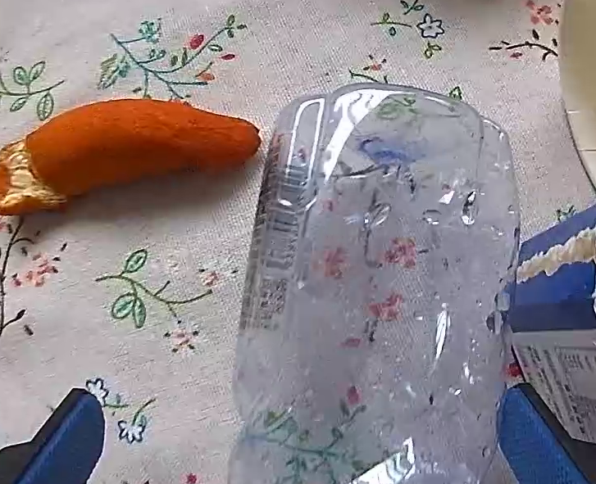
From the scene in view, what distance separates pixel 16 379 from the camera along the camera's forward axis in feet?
0.460

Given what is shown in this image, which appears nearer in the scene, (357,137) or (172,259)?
(357,137)

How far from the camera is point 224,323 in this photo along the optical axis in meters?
0.140

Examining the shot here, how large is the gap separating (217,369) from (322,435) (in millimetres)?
49

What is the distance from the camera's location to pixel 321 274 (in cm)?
10.0

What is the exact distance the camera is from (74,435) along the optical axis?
0.306 feet

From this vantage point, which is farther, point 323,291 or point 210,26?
point 210,26

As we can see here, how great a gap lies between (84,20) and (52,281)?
9.4cm

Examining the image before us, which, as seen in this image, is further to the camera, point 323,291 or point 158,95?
point 158,95

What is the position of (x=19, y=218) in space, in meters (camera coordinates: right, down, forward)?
(-0.093, -0.008, 0.150)

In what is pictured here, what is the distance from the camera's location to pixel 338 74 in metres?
0.151

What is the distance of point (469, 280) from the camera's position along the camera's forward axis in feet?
0.329

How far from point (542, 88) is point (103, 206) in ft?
0.475

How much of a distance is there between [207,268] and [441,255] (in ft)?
0.229

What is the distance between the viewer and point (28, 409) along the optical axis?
0.455 feet

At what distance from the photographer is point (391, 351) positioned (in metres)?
0.098

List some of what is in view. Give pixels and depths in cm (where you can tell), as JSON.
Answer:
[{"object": "floral tablecloth", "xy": [24, 40], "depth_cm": 16.1}, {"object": "orange peel", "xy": [121, 151], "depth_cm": 13.3}, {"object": "crushed clear plastic bottle", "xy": [377, 368]}, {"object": "torn blue carton", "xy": [581, 335], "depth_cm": 8.8}]

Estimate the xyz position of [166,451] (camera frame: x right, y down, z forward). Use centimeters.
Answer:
(-3.8, 6.0, 13.4)
